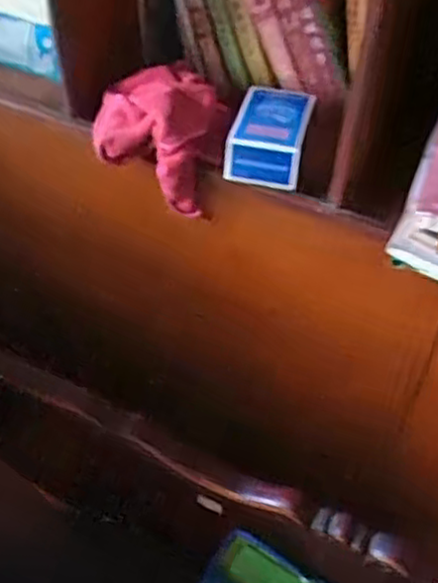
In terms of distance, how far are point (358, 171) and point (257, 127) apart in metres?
0.121

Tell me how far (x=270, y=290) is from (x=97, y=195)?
0.201 m

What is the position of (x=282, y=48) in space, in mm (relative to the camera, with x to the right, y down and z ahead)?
(60, -228, 674)

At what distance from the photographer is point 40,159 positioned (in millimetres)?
714

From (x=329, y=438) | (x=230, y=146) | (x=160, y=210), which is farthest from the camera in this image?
(x=329, y=438)

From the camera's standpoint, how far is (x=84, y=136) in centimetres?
68.7

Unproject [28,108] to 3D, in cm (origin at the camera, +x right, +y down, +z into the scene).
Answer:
(-19.2, -18.4, 71.0)

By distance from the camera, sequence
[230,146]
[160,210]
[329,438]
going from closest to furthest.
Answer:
[230,146]
[160,210]
[329,438]

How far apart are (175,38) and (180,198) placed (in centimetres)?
16.4

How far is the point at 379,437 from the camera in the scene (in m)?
0.774

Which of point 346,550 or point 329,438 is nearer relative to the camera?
point 346,550

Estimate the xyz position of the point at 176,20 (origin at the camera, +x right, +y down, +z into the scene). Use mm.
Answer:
(-41, -264, 698)

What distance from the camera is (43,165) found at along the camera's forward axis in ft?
2.356

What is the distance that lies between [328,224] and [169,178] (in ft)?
0.509

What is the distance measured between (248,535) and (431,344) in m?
0.274

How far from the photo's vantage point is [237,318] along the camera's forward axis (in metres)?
0.760

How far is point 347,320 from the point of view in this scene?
714 mm

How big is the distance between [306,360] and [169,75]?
325 millimetres

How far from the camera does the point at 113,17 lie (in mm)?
712

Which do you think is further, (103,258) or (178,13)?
(103,258)

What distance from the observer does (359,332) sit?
718 millimetres

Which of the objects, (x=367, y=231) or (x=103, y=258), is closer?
(x=367, y=231)

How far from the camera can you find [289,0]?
639 mm
